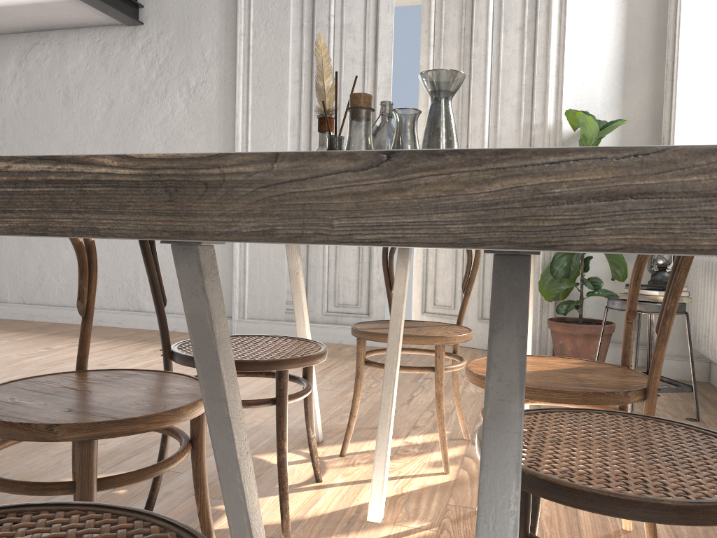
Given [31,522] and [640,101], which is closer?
[31,522]

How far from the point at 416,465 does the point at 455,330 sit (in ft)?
1.60

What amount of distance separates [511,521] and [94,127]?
5346mm

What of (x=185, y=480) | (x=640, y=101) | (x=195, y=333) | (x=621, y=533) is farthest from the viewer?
(x=640, y=101)

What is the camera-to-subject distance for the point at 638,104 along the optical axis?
4.00 meters

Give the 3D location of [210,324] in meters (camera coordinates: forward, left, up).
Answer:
(0.77, 0.18, -0.06)

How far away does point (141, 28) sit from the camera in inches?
196

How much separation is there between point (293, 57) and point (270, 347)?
3.45 metres

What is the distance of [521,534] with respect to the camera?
866 mm

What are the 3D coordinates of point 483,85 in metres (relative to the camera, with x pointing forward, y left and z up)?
(4.46, -0.90, 1.35)

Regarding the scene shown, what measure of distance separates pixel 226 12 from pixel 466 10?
1824 mm

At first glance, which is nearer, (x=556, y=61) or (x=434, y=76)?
(x=434, y=76)

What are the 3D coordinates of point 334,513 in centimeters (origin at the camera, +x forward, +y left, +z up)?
(172, 7, -66)

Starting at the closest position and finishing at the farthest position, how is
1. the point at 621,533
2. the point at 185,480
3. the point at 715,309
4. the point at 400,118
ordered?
the point at 400,118 → the point at 621,533 → the point at 185,480 → the point at 715,309

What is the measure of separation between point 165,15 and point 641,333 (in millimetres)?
4256

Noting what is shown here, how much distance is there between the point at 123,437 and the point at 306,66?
3223mm

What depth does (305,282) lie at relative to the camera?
15.5ft

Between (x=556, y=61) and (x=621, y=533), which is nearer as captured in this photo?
(x=621, y=533)

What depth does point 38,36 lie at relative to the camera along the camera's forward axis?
5.27 m

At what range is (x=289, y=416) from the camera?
2.66 metres

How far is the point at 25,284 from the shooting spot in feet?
17.8

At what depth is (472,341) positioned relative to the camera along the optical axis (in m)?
4.56

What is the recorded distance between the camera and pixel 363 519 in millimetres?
1689
